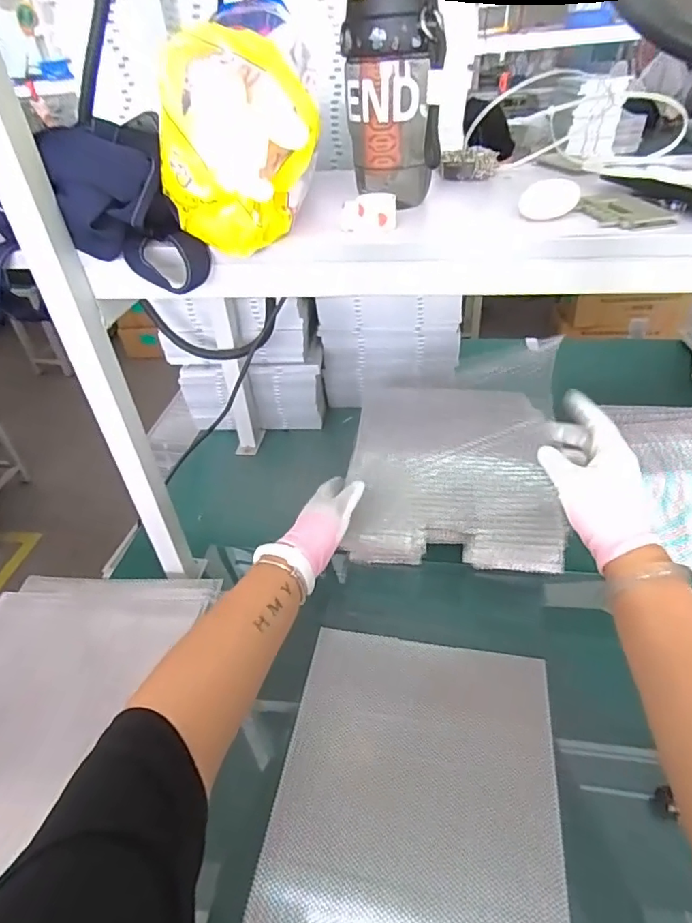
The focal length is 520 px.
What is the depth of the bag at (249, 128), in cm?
40.0
